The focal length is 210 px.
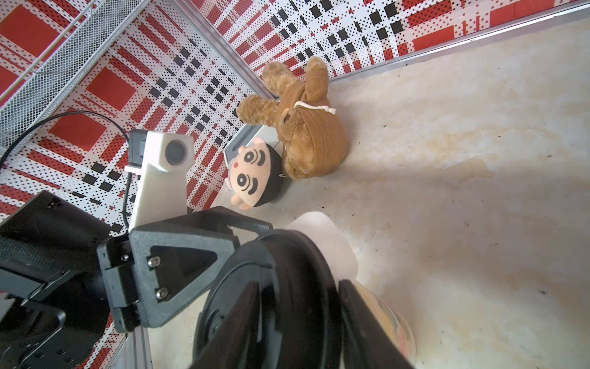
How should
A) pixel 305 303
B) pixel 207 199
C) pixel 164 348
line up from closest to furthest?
pixel 305 303
pixel 164 348
pixel 207 199

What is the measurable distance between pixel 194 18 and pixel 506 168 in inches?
29.83

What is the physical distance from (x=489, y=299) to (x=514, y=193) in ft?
0.326

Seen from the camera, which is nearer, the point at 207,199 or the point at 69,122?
the point at 69,122

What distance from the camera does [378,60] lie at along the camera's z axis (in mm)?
484

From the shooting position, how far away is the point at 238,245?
0.458 ft

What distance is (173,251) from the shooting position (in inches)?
6.04

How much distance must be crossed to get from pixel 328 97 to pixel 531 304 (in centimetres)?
45.8

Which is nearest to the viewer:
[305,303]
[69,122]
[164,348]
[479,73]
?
[305,303]

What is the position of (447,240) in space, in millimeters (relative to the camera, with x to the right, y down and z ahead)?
(159, 58, 218)

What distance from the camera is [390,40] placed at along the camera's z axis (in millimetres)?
435

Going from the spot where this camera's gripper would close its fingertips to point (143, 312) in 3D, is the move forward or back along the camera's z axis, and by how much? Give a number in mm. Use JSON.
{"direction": "forward", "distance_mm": 50}

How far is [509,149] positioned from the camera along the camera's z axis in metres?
0.223

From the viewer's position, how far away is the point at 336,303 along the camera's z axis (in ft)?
0.299

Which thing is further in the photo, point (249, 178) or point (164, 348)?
point (164, 348)

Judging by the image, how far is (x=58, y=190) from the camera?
47.2 cm

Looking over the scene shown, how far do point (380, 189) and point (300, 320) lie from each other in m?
0.247

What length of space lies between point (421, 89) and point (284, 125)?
232 millimetres

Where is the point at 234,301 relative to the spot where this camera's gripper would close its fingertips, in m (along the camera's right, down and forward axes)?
(-0.032, 0.005, 0.007)

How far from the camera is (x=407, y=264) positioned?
230mm

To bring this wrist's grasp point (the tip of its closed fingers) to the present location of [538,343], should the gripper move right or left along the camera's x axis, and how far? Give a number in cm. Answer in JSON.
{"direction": "right", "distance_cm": 17.9}

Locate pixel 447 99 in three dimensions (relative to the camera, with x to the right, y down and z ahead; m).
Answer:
(0.218, -0.112, 0.300)

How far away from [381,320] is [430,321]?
11.7 centimetres

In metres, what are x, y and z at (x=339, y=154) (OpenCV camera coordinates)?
(0.071, -0.043, 0.344)

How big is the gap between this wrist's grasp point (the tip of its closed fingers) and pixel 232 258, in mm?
45

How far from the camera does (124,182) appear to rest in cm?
54.7

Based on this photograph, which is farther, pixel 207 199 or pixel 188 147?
pixel 207 199
